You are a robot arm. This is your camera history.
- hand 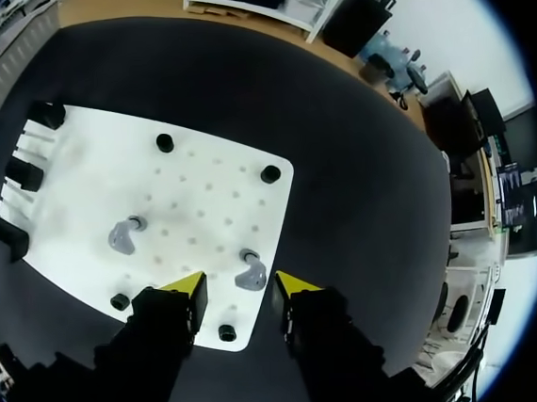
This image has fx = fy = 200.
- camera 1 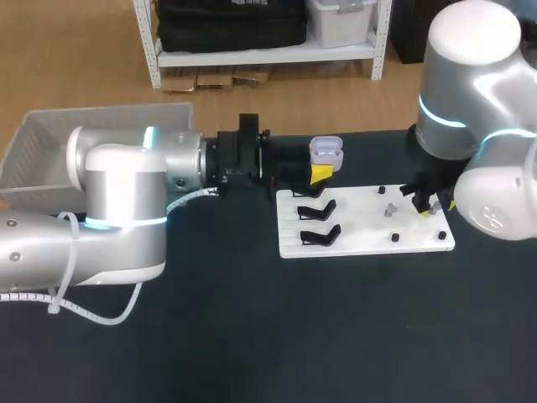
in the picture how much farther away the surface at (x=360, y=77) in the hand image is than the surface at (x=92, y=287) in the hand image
1359mm.
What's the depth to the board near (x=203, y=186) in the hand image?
137mm.
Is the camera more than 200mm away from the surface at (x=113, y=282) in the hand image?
Nope.
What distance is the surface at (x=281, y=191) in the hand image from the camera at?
155mm.
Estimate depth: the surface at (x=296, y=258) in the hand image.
155mm.
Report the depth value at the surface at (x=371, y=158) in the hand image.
204mm.
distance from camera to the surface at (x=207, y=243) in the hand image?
132mm.
